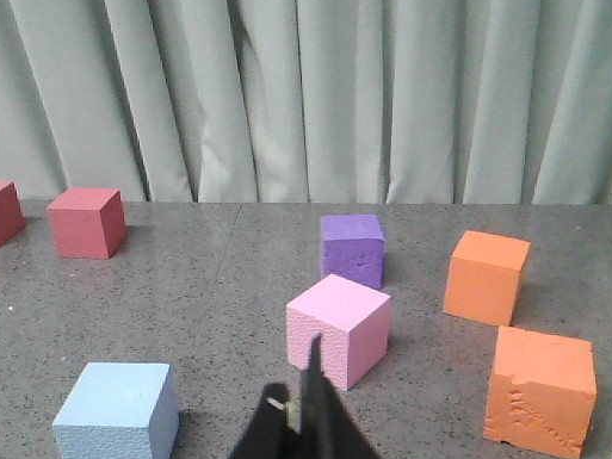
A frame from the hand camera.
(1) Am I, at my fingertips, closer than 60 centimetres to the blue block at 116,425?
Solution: yes
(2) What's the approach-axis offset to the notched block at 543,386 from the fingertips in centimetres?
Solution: 23.6 centimetres
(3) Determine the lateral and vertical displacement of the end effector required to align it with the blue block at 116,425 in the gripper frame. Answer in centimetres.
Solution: left by 10.9 centimetres, then down by 14.6 centimetres
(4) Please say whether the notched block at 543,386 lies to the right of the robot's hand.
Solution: yes
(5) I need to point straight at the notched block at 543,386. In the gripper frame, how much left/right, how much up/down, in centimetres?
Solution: right by 16.1 centimetres, then down by 13.8 centimetres
